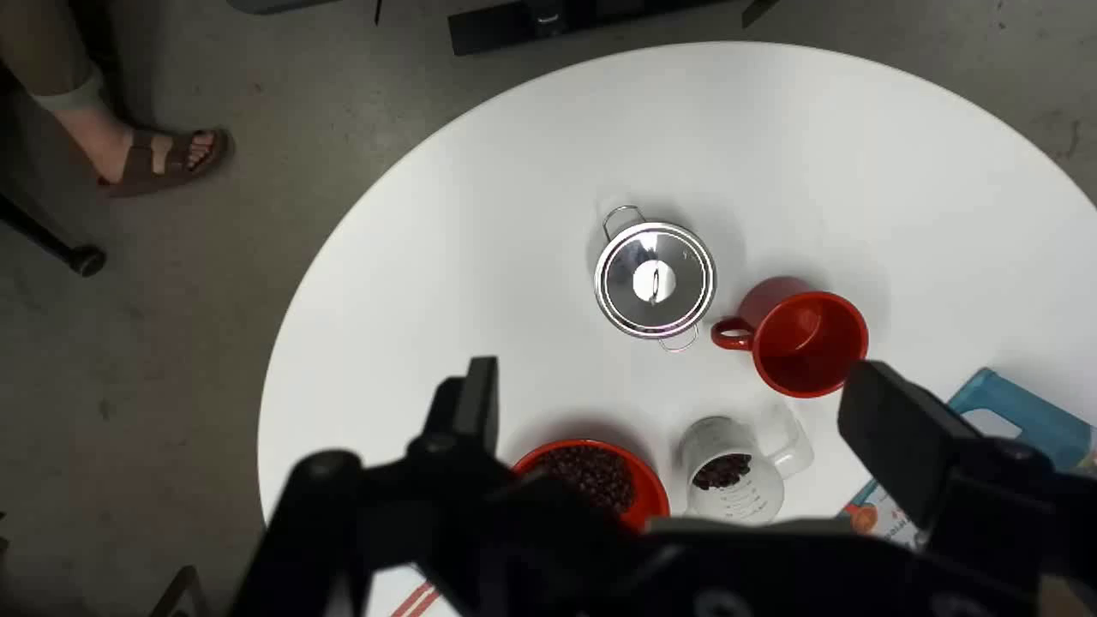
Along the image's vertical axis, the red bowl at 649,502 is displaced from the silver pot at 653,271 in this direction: down.
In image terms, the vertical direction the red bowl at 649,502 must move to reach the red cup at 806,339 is up.
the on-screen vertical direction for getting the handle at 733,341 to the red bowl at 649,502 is down
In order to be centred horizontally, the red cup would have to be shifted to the left.
